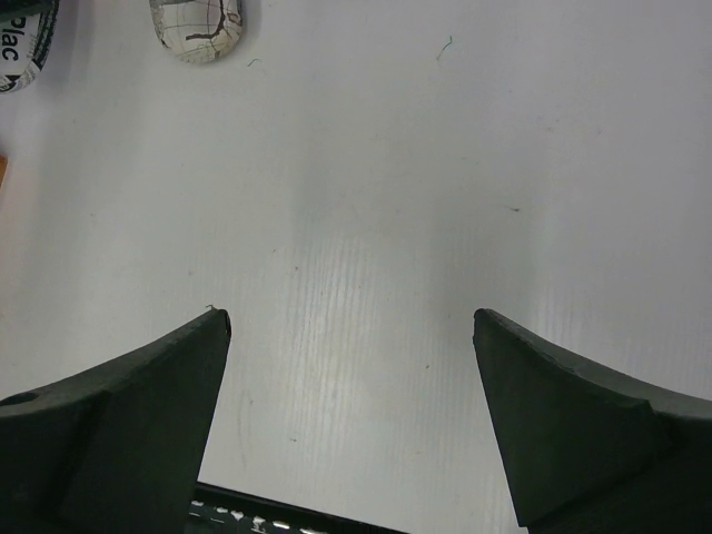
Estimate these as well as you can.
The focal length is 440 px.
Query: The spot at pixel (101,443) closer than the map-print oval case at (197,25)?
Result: Yep
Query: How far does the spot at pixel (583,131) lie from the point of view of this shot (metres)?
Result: 0.246
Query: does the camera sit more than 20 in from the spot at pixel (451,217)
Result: Nope
